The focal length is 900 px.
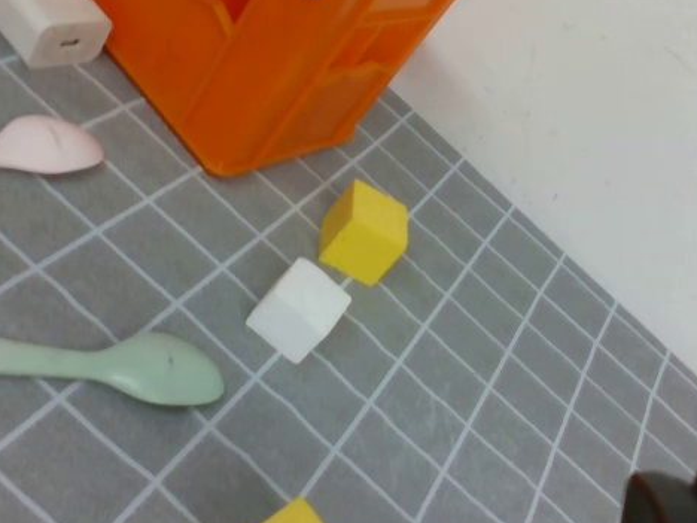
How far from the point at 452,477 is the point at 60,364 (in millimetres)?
196

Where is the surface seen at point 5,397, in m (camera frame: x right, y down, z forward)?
(-0.126, 0.050, 0.328)

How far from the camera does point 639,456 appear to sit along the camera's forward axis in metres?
0.540

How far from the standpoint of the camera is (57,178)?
16.21 inches

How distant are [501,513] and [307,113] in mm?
228

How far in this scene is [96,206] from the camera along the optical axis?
0.415 meters

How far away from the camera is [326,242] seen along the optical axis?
480 millimetres

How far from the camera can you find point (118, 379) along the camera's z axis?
34.9cm

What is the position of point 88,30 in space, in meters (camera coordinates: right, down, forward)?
(-0.132, -0.117, 0.463)

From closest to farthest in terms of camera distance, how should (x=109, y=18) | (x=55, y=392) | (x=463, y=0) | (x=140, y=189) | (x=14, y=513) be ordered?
1. (x=14, y=513)
2. (x=55, y=392)
3. (x=140, y=189)
4. (x=109, y=18)
5. (x=463, y=0)

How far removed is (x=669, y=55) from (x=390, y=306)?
0.250 m

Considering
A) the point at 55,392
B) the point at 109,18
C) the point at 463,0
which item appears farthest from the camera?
the point at 463,0

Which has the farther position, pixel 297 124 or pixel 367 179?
pixel 367 179

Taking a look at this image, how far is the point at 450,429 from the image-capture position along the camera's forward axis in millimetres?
458

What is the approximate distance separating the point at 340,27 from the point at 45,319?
186 mm

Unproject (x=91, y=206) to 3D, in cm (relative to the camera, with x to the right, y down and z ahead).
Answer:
(-11.8, -2.5, 41.3)

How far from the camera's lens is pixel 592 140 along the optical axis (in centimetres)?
62.2

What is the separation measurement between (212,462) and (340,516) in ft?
0.202

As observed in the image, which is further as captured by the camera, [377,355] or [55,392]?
[377,355]

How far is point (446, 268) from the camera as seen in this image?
0.550 meters

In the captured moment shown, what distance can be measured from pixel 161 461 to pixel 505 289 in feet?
0.954

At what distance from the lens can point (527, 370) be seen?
0.531 metres

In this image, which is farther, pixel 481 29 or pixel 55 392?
pixel 481 29
